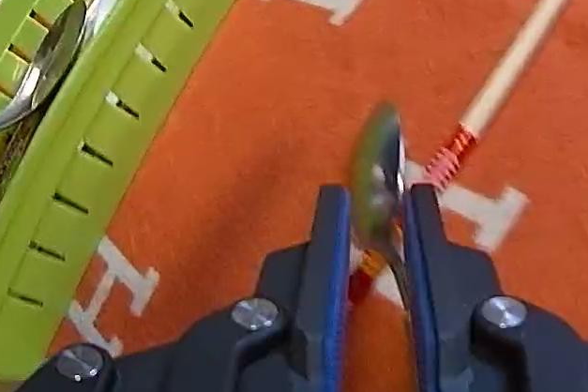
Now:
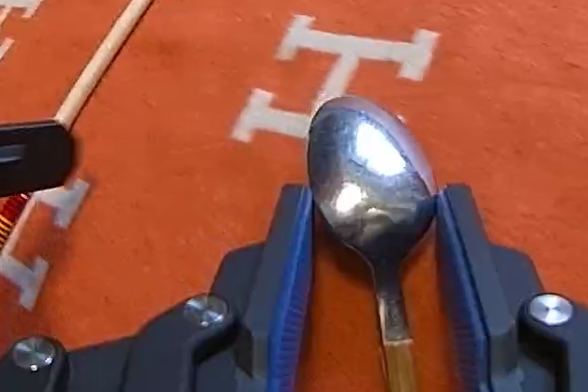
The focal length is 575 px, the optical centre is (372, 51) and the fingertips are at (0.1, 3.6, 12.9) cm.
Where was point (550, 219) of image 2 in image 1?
out of view
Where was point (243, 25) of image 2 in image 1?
out of view
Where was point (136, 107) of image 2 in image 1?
[583, 103]
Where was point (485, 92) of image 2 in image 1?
out of view
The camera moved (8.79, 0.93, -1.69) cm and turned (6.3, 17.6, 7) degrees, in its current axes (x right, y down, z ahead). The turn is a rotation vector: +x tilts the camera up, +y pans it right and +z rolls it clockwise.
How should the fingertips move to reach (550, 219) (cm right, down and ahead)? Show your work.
In image 1: out of view, so can't triangulate
Depth by eye ≈ 12.3 cm
Right of the camera ≈ 4.1 cm
Down from the camera ≈ 3.8 cm
From the fingertips = (right, down, depth) − fingertips = (4.1, 3.8, 12.3) − (0.1, 3.6, 12.9) = (4.0, 0.2, -0.6) cm
Between the fingers? maybe
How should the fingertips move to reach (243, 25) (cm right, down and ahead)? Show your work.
In image 1: out of view, so can't triangulate
Depth by eye ≈ 18.1 cm
Right of the camera = (x − centre x) × depth / focal length = (243 − 372) × 18.1 / 575 = -4.1 cm
Down from the camera = (y − centre y) × depth / focal length = (25 − 51) × 18.1 / 575 = -0.8 cm
From the fingertips = (right, down, depth) − fingertips = (-4.1, -0.8, 18.1) − (0.1, 3.6, 12.9) = (-4.2, -4.4, 5.2) cm
Between the fingers? no
